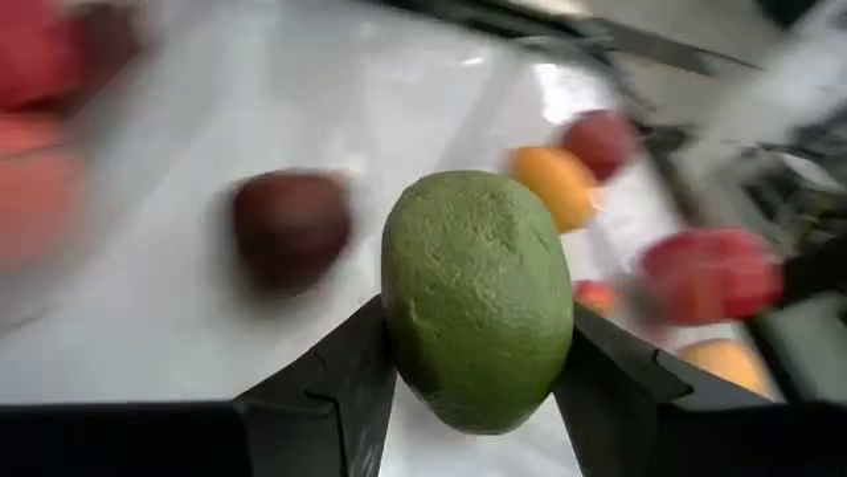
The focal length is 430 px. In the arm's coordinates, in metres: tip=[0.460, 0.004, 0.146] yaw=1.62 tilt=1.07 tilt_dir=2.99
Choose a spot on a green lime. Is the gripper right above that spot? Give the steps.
Green lime: pixel (478, 294)
Where the gripper would land: (470, 313)
Gap right in the image ≈ -0.012 m
Gap up in the image ≈ -0.013 m (measured parallel to the ground, though from here the point appears above the landing spot)
Image right, in the arm's axes = (cos(yaw), sin(yaw)) = (cos(1.62), sin(1.62)) = (-0.049, 0.999)
Image up, in the arm's axes = (-sin(yaw), cos(yaw)) = (-0.999, -0.049)
Move = gap right × image right + gap up × image up = -0.012 × (-0.049, 0.999) + (-0.013) × (-0.999, -0.049) = (0.014, -0.011) m
Goal = tip + move = (0.460, 0.004) + (0.014, -0.011) = (0.474, -0.007) m
Distance to move = √(0.014² + (-0.011)²) = 0.018 m
Lined up (within 0.02 m)? 0.018 < 0.02, so yes
